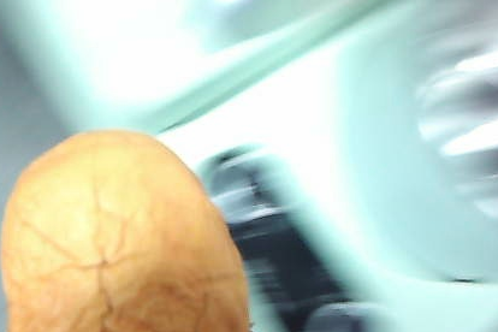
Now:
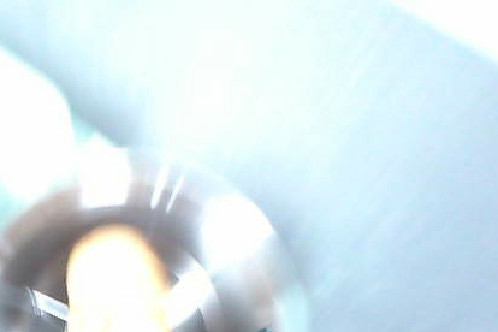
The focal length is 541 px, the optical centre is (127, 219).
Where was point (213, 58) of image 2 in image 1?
out of view
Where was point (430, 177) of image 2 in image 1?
out of view
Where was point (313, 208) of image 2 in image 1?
out of view
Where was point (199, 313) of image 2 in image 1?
out of view
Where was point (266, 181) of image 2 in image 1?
out of view
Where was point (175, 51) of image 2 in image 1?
out of view
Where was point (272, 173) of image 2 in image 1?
out of view
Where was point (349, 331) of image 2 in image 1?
out of view
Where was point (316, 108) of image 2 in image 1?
out of view
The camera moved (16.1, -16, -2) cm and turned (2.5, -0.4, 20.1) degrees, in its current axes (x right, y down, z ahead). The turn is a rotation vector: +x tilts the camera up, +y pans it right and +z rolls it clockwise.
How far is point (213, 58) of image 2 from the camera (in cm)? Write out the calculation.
Match in image 1: out of view, so can't triangulate
Depth by eye ≈ 44.4 cm
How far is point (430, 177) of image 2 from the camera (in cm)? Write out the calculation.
Match in image 1: out of view, so can't triangulate
Depth by eye ≈ 42.1 cm
